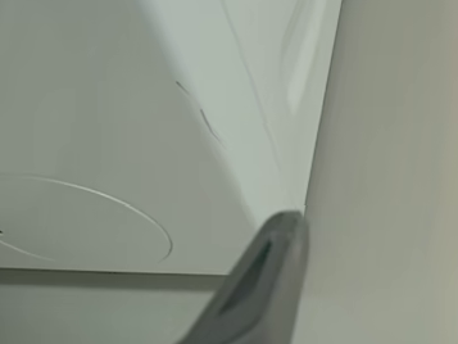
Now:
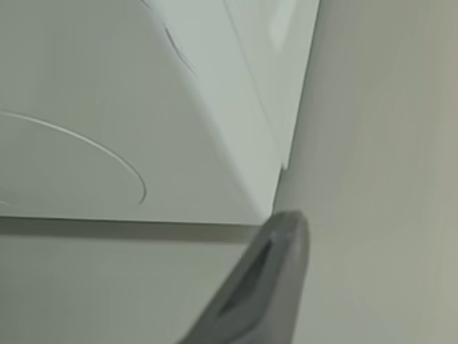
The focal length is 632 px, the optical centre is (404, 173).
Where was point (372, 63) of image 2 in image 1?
[380, 119]
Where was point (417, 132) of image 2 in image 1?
[423, 185]
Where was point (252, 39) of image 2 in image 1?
[271, 105]
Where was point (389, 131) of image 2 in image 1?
[397, 184]
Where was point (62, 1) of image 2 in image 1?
[108, 85]
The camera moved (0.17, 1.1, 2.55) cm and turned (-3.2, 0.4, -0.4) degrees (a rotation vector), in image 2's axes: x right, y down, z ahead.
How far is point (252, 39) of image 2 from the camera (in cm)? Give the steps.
Same point in image 1: (271, 105)
Lens distortion: small
Without the rotation = (271, 105) rotated by (3.2, -0.4, 0.4) degrees = (266, 68)
Shift in y = 68 − 39 = 29 px
Pixels from centre = 68 − 173 = -105 px
Depth = (focal length × move down − pixels from centre × move ahead) ÷ shift = (632 × 1.1 − (-105) × 2.55) ÷ 29 = (695.2 − (-267.75)) ÷ 29 = 962.95 ÷ 29 = 33.2 cm
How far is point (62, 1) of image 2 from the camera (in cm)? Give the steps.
Same point in image 1: (108, 85)
Lens distortion: too large to triangulate
Depth ≈ 21.9 cm
